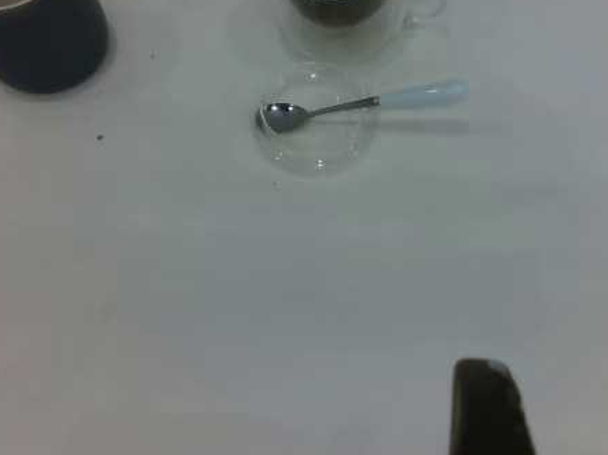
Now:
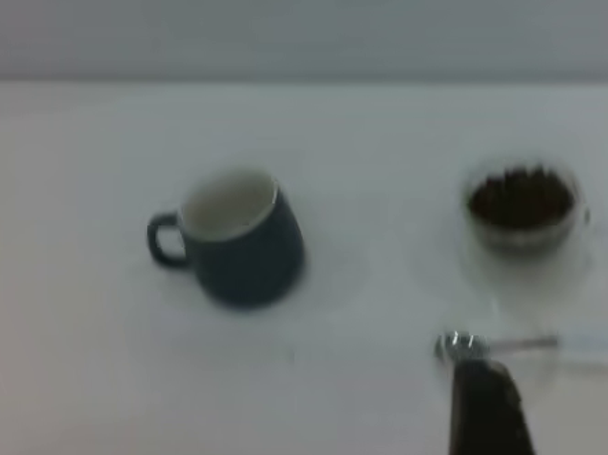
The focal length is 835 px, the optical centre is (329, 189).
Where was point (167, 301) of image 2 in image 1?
out of view
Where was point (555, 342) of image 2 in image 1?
[375, 104]
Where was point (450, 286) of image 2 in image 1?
[268, 56]
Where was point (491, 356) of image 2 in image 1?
[312, 123]
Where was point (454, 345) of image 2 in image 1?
[273, 114]
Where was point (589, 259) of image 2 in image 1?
[407, 20]
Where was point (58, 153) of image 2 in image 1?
out of view
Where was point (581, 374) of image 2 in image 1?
[398, 132]
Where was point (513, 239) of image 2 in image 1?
out of view
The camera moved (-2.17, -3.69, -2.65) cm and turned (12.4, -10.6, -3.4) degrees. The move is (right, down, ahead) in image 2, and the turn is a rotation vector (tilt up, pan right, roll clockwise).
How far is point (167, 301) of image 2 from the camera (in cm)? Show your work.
Same point in image 1: out of view, so can't triangulate
Depth ≈ 68.2 cm
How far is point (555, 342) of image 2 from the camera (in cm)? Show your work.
Same point in image 1: (375, 104)
Lens distortion: small
Corrected for the turn = (375, 104) rotated by (-12.4, 10.6, 3.4) degrees = (534, 294)
Shift in y = 294 - 342 = -48 px
Pixels from centre = 294 - 189 = 105 px
Depth = (focal length × move down - pixels from centre × move ahead) / shift = (835 × (-3.69) - 105 × (-2.65)) / (-48) = (-3081.15 - (-278.25)) / (-48) = -2802.9 / (-48) = 58.4 cm
